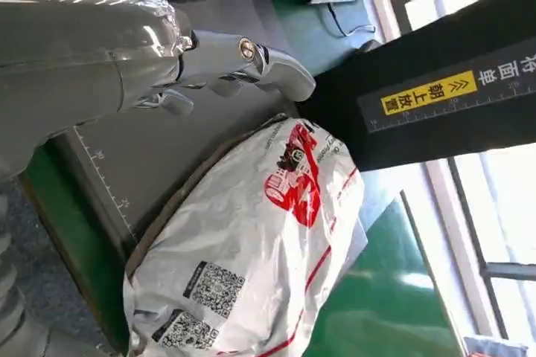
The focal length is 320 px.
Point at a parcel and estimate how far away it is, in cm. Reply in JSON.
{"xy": [249, 246], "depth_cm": 27.3}
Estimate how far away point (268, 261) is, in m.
0.274
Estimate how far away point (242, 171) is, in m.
0.320
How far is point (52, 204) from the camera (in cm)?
27.6
